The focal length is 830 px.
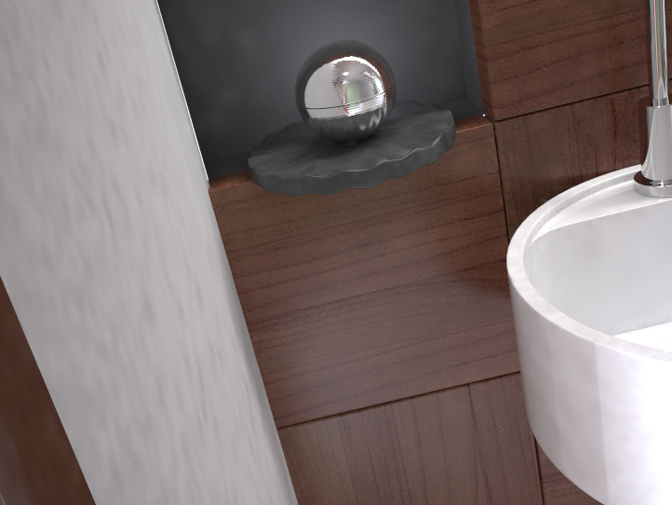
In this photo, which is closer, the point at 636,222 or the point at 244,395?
the point at 244,395

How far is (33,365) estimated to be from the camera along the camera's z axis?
0.25m

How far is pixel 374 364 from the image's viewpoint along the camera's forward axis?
3.24 ft

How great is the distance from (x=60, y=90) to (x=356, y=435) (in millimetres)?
739

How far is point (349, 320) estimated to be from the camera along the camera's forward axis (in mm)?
960

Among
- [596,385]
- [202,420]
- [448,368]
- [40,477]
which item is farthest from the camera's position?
[448,368]

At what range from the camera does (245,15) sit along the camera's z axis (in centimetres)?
92

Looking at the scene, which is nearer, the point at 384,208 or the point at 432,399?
the point at 384,208

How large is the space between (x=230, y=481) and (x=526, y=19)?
55 cm

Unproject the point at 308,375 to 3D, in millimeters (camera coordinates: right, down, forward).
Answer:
(-33, 146, 984)

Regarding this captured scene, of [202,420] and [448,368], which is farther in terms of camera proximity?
[448,368]

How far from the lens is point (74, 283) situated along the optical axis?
0.32 m

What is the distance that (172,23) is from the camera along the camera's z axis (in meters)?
0.91

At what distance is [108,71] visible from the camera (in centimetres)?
49

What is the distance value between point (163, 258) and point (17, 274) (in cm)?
26

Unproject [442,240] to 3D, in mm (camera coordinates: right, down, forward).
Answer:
(119, -13, 933)

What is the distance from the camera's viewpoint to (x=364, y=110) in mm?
800

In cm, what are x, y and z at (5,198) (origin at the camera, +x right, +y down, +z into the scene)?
(-11, -2, 27)

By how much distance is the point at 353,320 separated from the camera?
0.96 metres

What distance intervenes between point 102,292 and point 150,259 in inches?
4.9

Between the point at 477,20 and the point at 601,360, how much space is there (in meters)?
0.39

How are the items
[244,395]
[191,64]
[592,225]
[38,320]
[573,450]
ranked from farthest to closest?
[191,64] > [592,225] > [244,395] > [573,450] > [38,320]

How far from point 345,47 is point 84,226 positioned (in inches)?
19.7
